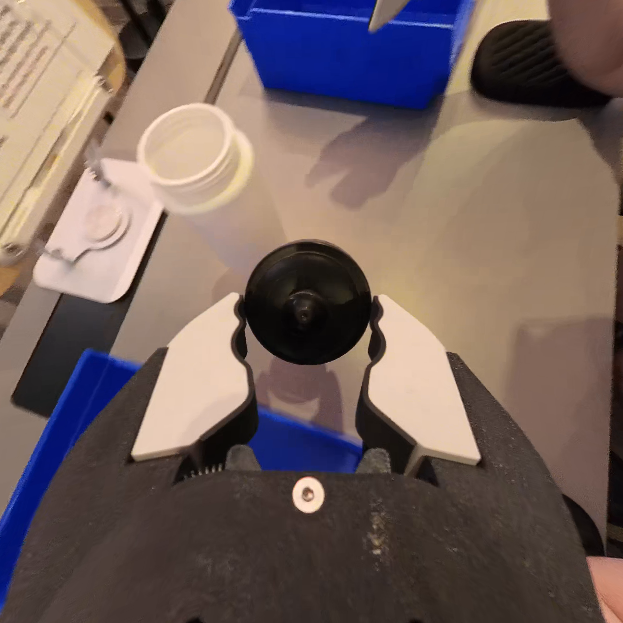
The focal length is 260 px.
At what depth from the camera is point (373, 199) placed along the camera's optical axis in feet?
1.17

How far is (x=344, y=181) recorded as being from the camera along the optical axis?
1.211ft

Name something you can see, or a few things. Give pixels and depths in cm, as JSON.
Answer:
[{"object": "round black lid", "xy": [306, 301], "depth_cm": 12.2}, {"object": "white flat holder", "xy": [97, 232], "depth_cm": 38.8}, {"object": "white bottle", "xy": [195, 158], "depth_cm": 18.4}]

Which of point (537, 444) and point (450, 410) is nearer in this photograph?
point (450, 410)

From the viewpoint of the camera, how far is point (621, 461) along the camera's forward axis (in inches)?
13.36

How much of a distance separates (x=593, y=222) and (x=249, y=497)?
457mm

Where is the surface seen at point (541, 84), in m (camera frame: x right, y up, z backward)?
(0.299, 0.295, -0.340)

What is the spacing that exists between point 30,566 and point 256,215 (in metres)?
0.19

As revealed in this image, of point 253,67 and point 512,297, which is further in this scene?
point 253,67

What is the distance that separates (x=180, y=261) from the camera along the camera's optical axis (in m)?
0.37

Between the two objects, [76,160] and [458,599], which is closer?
[458,599]

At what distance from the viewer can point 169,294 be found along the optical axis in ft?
1.19

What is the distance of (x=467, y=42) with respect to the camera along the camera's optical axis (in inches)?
15.74

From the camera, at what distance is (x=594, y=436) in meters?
0.26

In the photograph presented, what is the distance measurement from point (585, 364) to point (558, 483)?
0.12 metres

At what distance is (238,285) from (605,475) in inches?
17.37

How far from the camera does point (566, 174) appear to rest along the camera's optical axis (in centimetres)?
32.9

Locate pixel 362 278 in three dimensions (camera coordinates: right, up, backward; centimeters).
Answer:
(2.6, 1.6, -13.0)
